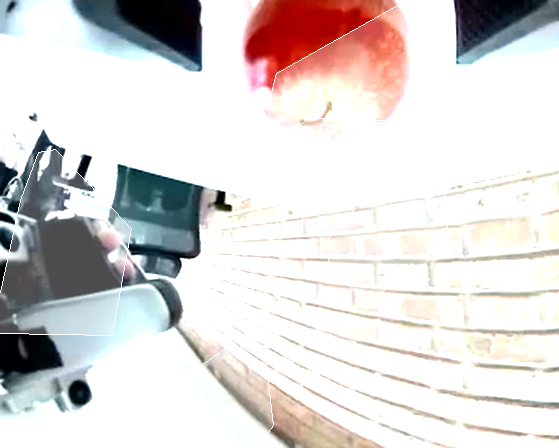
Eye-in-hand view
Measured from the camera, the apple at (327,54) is 6.4cm away.
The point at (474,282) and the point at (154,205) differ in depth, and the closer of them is the point at (474,282).
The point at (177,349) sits 132.5cm from the camera.
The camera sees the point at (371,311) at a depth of 48.5cm.
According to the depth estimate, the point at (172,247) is 135.2cm from the camera.
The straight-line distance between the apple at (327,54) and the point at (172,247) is 143.4cm.
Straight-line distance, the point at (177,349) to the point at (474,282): 145.6cm.
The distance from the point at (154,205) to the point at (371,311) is 116.8cm.
